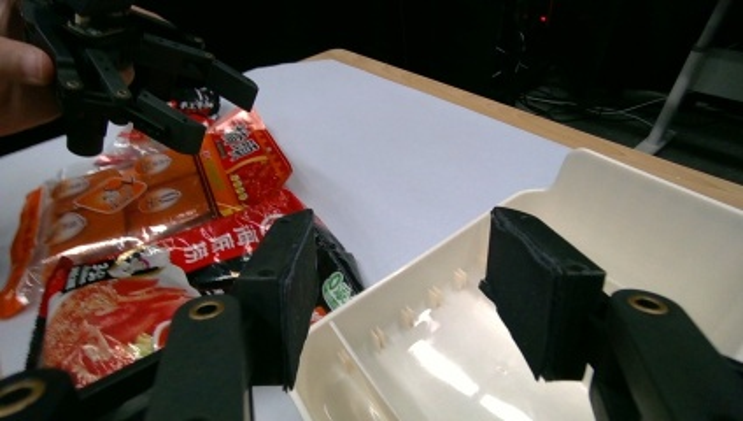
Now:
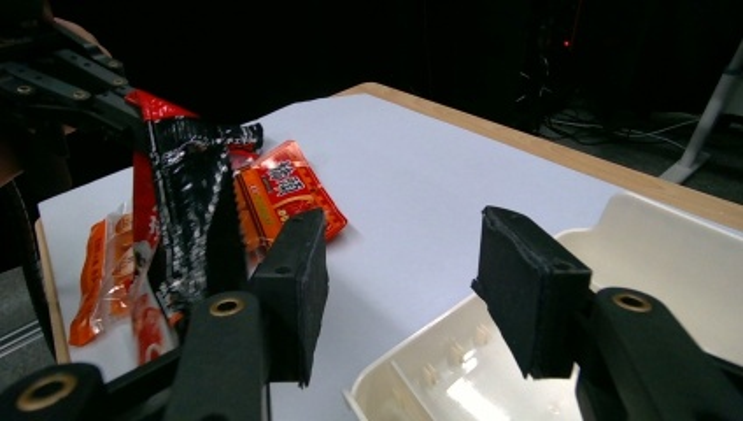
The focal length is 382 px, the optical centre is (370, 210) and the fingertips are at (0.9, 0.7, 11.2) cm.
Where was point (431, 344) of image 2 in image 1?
[378, 306]
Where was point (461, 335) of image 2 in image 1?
[412, 298]
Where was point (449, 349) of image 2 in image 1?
[398, 312]
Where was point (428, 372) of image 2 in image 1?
[376, 335]
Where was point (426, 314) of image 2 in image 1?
[370, 272]
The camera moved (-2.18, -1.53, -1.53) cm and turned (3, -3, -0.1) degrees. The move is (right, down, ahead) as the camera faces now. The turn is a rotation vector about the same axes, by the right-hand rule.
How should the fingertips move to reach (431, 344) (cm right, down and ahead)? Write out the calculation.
In image 1: (378, 306)
Lens distortion: small
Without the rotation = (378, 306) rotated by (-3, 3, 0.1) degrees = (398, 328)
Shift in x = 398 - 431 = -33 px
Pixels from centre = 398 - 370 = 28 px
Depth = (focal length * move right - pixels from centre * move ahead) / shift = (382 * (-2.18) - 28 * (-1.53)) / (-33) = (-832.76 - (-42.84)) / (-33) = -789.92 / (-33) = 23.9 cm
Right of the camera = (x - centre x) * depth / focal length = (431 - 370) * 23.9 / 382 = 3.8 cm
Down from the camera = (y - centre y) * depth / focal length = (344 - 210) * 23.9 / 382 = 8.4 cm
From the fingertips = (right, down, depth) - fingertips = (3.8, 8.4, 23.9) - (0.9, 0.7, 11.2) = (2.9, 7.7, 12.7) cm
Is that point where the fingertips would close? no
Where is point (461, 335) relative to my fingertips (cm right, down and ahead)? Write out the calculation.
In image 1: (412, 298)
Lens distortion: small
Without the rotation = (412, 298) rotated by (-3, 3, 0.1) degrees = (433, 320)
Shift in x = 433 - 461 = -28 px
Pixels from centre = 433 - 370 = 63 px
Depth = (focal length * move right - pixels from centre * move ahead) / shift = (382 * (-2.18) - 63 * (-1.53)) / (-28) = (-832.76 - (-96.39)) / (-28) = -736.37 / (-28) = 26.3 cm
Right of the camera = (x - centre x) * depth / focal length = (461 - 370) * 26.3 / 382 = 6.3 cm
Down from the camera = (y - centre y) * depth / focal length = (335 - 210) * 26.3 / 382 = 8.6 cm
From the fingertips = (right, down, depth) - fingertips = (6.3, 8.6, 26.3) - (0.9, 0.7, 11.2) = (5.4, 7.9, 15.1) cm
Is that point where the fingertips would close? no
